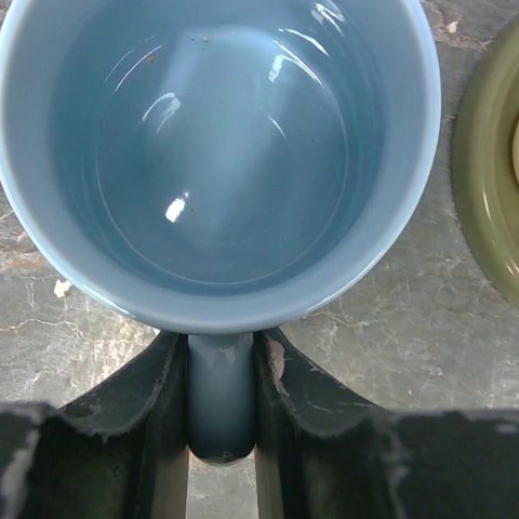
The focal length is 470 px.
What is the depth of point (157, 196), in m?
0.136
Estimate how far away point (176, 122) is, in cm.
13.5
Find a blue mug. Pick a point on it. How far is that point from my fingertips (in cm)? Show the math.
Where the fingertips would meet: at (221, 319), depth ≈ 14.9 cm
Blue mug: at (215, 129), depth ≈ 13.6 cm
Forward = object depth − fingertip depth = 13.6 − 14.9 = -1.3 cm
Right of the fingertips ≈ -0.2 cm
Down from the fingertips ≈ -5.7 cm
Total distance = √(forward² + right² + down²) = √((-1.3)² + (-0.2)² + (-5.7)²) = 5.8 cm
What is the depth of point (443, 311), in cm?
20.8
